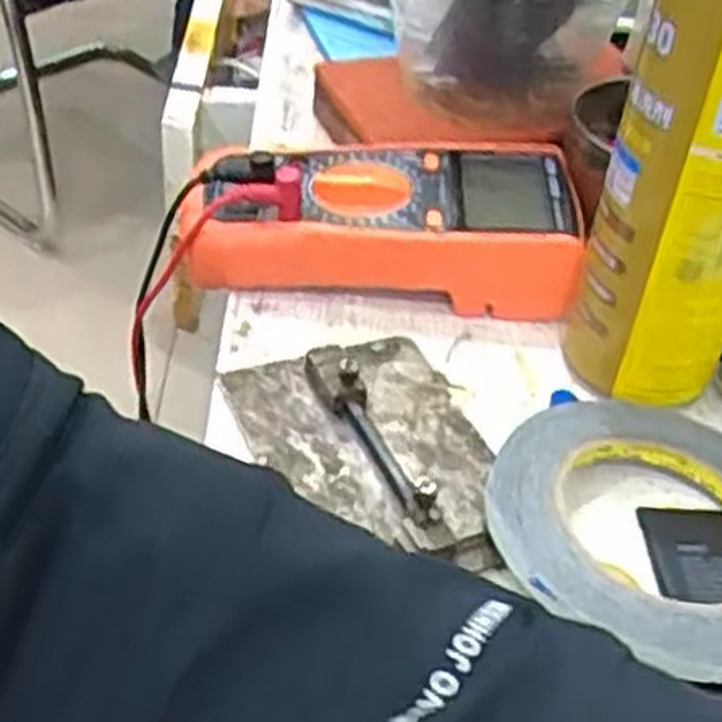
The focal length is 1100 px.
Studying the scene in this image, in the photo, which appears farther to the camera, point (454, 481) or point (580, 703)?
point (454, 481)

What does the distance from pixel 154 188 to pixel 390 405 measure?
1.623 meters

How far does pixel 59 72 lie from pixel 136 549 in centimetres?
216.9

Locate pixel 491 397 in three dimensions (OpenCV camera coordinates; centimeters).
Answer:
(5.6, 1.6, 47.2)

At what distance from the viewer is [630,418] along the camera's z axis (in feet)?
1.437

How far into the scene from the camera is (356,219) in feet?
1.605

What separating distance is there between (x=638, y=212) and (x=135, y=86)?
1811 millimetres

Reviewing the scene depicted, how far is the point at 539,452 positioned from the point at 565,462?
0.036 ft

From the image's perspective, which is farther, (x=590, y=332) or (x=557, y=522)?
(x=590, y=332)

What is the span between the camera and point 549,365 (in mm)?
500

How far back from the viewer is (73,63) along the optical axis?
2260 mm

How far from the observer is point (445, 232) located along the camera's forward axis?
485 mm

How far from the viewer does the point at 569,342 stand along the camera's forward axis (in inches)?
18.97

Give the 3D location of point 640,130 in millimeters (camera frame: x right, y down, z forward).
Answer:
(100, -83, 400)

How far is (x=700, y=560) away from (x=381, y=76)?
338mm

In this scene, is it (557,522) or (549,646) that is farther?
(557,522)

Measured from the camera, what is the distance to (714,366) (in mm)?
465

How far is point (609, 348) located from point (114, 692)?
269mm

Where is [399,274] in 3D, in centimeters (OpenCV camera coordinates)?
(1.7, -3.9, 50.1)

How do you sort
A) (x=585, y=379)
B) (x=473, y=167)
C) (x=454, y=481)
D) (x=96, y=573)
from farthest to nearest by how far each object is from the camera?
(x=473, y=167)
(x=585, y=379)
(x=454, y=481)
(x=96, y=573)

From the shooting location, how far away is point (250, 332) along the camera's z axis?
1.626 ft

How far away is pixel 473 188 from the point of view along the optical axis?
1.745ft

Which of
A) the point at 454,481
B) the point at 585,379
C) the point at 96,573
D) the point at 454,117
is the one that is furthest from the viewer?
the point at 454,117
